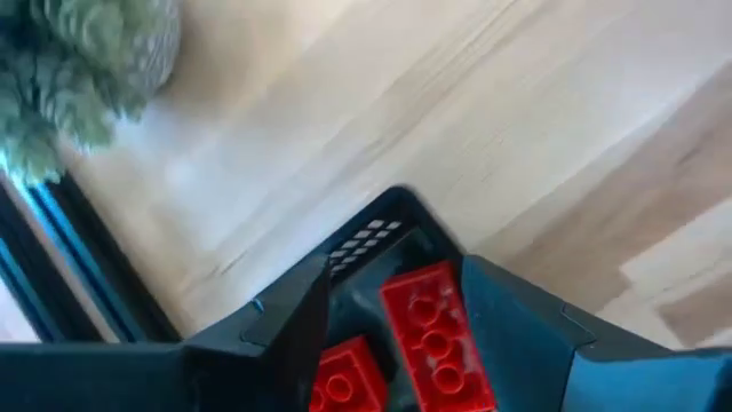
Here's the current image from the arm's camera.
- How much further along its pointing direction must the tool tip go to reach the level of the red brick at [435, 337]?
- ~4.1 cm.
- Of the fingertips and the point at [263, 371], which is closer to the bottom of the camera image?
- The point at [263, 371].
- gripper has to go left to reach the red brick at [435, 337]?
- No.
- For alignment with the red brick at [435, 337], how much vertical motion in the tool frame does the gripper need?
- 5.6 cm down.
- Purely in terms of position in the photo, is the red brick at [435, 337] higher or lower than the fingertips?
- Lower.
